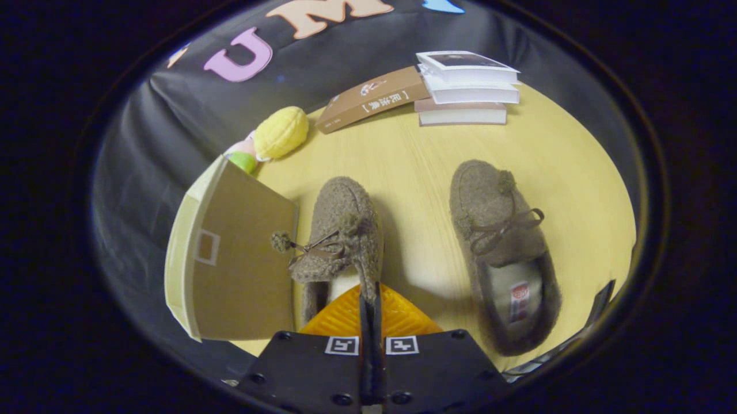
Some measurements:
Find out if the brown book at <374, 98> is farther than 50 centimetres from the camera no
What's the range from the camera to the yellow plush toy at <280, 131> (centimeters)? 35.7 centimetres.
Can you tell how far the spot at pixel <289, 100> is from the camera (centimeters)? Around 56.1 centimetres.
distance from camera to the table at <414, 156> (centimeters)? It's 27.2 centimetres away.
